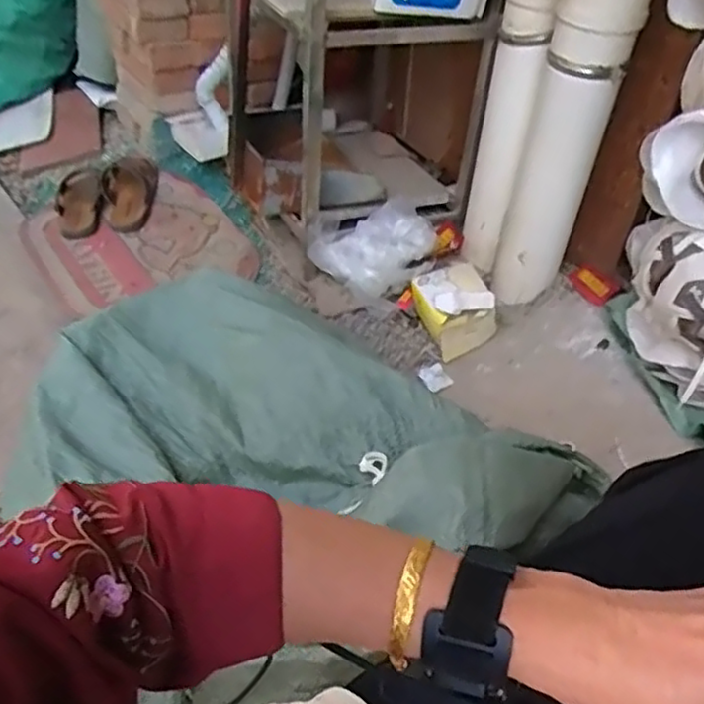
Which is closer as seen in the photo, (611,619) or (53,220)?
(611,619)

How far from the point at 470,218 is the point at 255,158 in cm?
40.0

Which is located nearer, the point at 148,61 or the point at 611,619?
the point at 611,619

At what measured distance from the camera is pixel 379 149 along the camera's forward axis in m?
1.522

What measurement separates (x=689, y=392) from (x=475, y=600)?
74.0cm

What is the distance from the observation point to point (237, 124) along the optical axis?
129.5cm

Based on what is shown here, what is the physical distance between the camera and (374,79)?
5.087ft

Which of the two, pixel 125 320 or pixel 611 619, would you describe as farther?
pixel 125 320

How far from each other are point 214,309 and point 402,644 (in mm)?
754

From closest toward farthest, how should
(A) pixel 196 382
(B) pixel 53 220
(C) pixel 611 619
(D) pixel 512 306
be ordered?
(C) pixel 611 619, (A) pixel 196 382, (D) pixel 512 306, (B) pixel 53 220

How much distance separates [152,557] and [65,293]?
1086 millimetres

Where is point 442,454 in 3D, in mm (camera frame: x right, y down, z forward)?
(90, 104, 661)

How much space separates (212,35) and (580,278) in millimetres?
943

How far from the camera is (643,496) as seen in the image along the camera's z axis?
1.268ft

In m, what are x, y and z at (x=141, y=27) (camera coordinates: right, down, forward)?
(-0.431, -0.656, 1.480)

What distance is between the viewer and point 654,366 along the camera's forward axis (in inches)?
38.07

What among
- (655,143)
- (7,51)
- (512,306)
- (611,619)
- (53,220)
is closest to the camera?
(611,619)

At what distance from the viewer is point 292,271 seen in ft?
4.355

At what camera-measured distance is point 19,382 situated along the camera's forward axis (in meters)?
1.076

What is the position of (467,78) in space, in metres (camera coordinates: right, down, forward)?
(0.219, -0.509, 1.346)

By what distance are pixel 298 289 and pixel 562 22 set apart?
1.927ft

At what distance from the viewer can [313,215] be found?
1.228 metres

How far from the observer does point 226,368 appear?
0.902 metres
